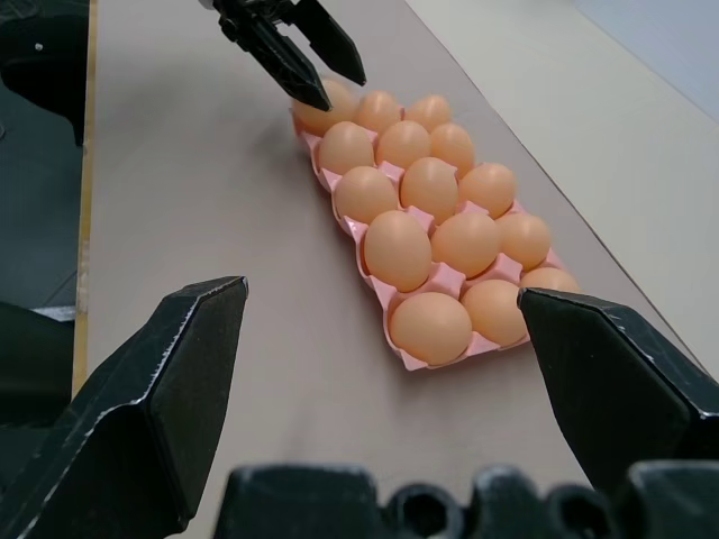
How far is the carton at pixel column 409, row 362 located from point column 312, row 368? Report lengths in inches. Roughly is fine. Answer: 2in
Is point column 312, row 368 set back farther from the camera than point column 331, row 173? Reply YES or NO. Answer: NO
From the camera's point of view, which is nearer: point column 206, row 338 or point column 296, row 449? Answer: Point column 206, row 338
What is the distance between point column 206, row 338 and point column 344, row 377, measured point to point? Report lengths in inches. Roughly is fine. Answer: 7in
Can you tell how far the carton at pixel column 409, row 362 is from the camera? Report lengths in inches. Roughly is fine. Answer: 9in
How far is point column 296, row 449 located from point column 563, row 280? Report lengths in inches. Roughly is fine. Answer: 7in
